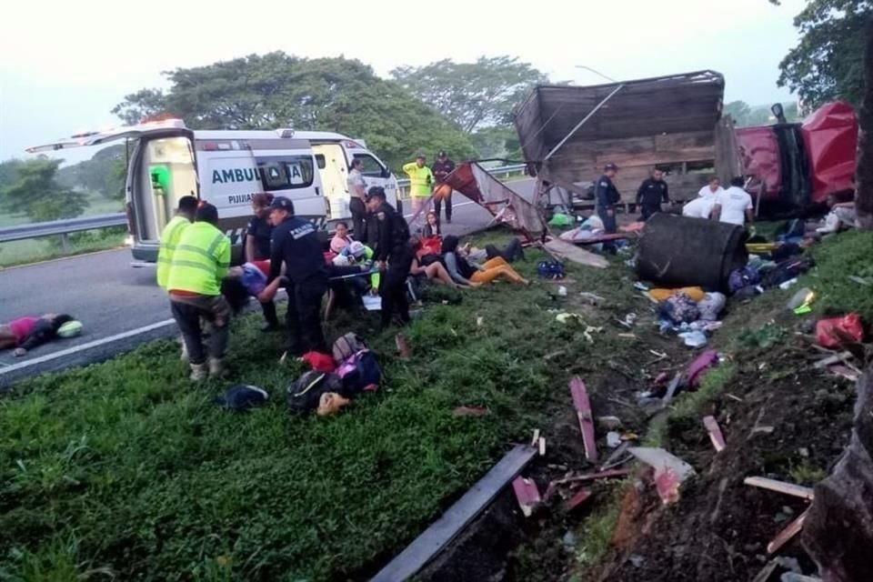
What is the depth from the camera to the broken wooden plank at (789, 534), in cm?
290.6
